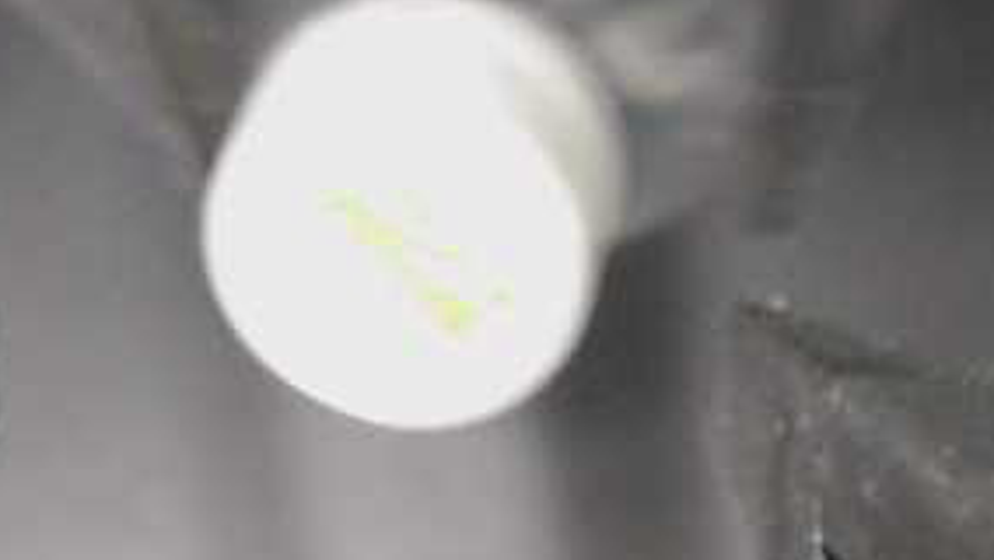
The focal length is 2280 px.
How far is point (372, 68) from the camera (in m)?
0.188
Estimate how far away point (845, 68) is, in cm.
26.7
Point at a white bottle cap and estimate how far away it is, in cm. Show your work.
Position in the image: (421, 173)
Edge pixels: (320, 401), (516, 9)
Span in pixels = sqrt((516 - 320)^2 + (401 - 9)^2) = 438 px
True span ≈ 3.8 cm
Distance = focal length * true span / span in pixels = 2280 * 3.8 / 438 = 19.8 cm
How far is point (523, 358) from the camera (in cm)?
18.4
